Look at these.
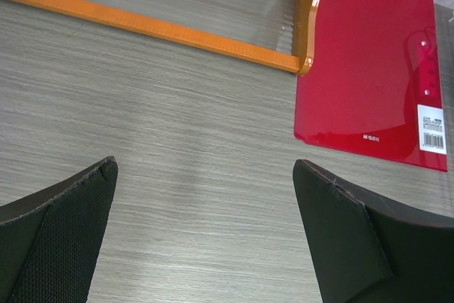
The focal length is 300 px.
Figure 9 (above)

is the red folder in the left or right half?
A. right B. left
A. right

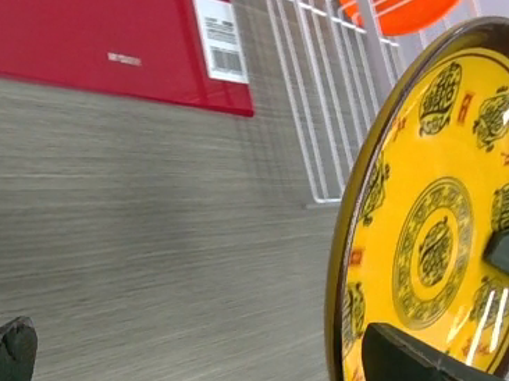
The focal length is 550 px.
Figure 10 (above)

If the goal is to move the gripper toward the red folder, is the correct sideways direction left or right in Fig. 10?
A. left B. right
A. left

